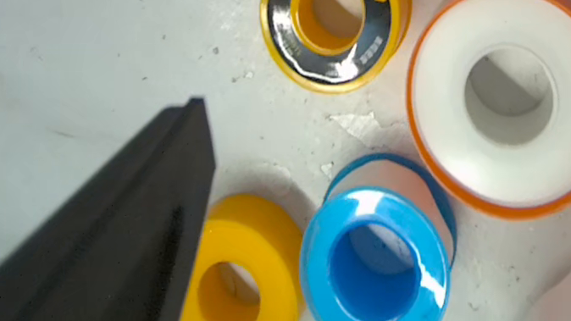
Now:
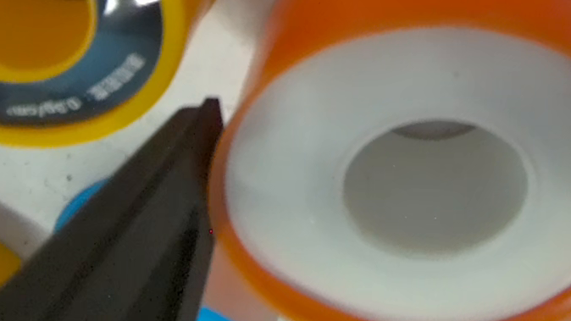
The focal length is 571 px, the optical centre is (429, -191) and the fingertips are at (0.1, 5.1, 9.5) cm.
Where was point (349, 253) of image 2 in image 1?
[471, 142]
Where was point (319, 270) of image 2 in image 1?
[455, 154]
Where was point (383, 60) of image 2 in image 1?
[478, 11]
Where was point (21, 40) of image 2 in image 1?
[335, 34]
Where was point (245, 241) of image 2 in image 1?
[421, 135]
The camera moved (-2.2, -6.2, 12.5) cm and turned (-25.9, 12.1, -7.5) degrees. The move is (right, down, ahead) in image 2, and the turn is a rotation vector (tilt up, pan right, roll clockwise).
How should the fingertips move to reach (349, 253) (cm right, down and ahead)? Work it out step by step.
Same point in image 1: (471, 142)
Lens distortion: small
Without the rotation = (471, 142) rotated by (25.9, -12.1, 7.5) degrees = (328, -151)
Disparity in y = -151 - 253 = -404 px
Pixels from centre = -151 - (-191) = 40 px
Depth = (focal length · move down - pixels from centre · move ahead) / disparity = (571 · (-6.2) - 40 · 12.5) / (-404) = (-3540.2 - 500) / (-404) = -4040.2 / (-404) = 10.0 cm
Right of the camera ≈ -1.4 cm
Down from the camera ≈ 7.3 cm
Offset = (right, down, depth) - fingertips = (-1.4, 7.3, 10.0) - (0.1, 5.1, 9.5) = (-1.5, 2.2, 0.5) cm
Between the fingers? no
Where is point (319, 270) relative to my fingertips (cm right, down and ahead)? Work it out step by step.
Same point in image 1: (455, 154)
Lens distortion: small
Without the rotation = (455, 154) rotated by (25.9, -12.1, 7.5) degrees = (313, -143)
Disparity in y = -143 - 270 = -413 px
Pixels from centre = -143 - (-191) = 48 px
Depth = (focal length · move down - pixels from centre · move ahead) / disparity = (571 · (-6.2) - 48 · 12.5) / (-413) = (-3540.2 - 600) / (-413) = -4140.2 / (-413) = 10.0 cm
Right of the camera ≈ -1.9 cm
Down from the camera ≈ 7.6 cm
Offset = (right, down, depth) - fingertips = (-1.9, 7.6, 10.0) - (0.1, 5.1, 9.5) = (-2.0, 2.5, 0.5) cm
Between the fingers? no
